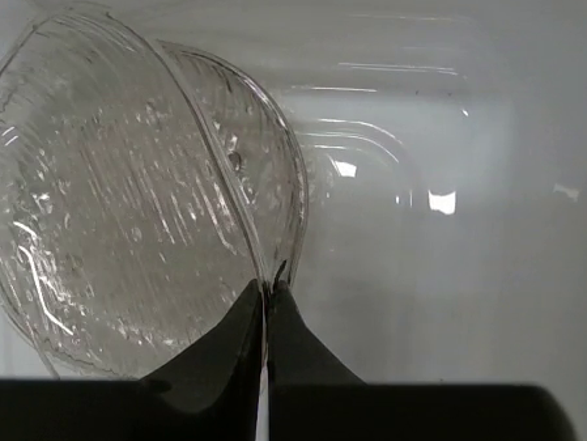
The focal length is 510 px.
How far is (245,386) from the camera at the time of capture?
0.246 feet

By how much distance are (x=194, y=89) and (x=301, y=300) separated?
9.8cm

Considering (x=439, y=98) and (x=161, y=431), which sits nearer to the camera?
(x=161, y=431)

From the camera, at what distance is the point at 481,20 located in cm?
19.1

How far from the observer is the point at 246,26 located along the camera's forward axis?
8.22 inches

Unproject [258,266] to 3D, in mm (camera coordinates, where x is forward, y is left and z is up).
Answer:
(202, 14, -18)

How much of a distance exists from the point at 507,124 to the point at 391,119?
43mm

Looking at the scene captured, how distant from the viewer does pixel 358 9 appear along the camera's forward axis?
199 millimetres

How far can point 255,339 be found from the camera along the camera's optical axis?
0.334ft

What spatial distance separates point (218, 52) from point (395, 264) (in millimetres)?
113

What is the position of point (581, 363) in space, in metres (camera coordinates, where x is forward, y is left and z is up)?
(0.201, -0.115, -0.057)

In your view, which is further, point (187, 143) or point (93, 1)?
point (93, 1)

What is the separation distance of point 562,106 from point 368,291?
10.2 cm

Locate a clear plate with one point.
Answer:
(122, 216)

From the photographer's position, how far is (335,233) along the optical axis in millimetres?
213

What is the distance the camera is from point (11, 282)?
8.44 inches

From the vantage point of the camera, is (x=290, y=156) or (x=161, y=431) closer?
(x=161, y=431)

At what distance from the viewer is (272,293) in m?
0.134
